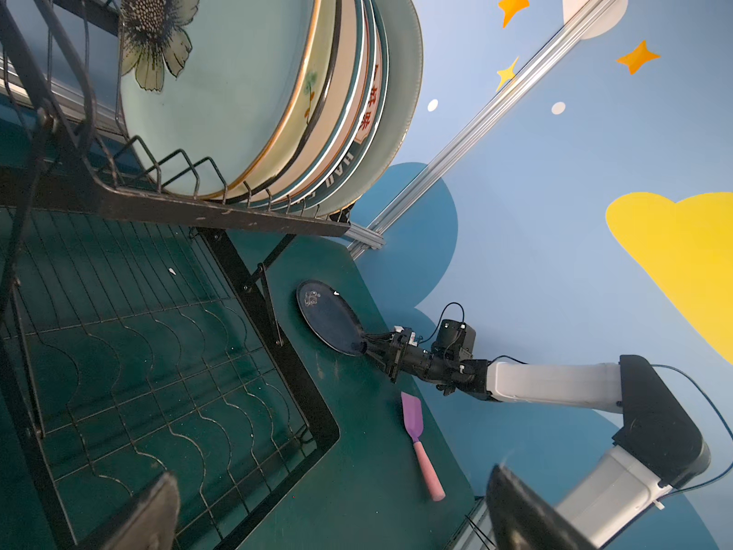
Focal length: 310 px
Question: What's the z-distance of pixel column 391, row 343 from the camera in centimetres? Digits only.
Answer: 63.0

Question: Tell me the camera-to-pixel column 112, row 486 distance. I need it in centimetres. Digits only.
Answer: 24.1

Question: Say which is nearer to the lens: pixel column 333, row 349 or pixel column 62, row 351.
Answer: pixel column 62, row 351

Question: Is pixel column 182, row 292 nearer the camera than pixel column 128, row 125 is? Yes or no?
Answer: no

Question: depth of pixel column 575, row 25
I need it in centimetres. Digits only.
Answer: 77.9

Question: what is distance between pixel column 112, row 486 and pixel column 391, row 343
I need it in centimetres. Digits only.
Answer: 48.0

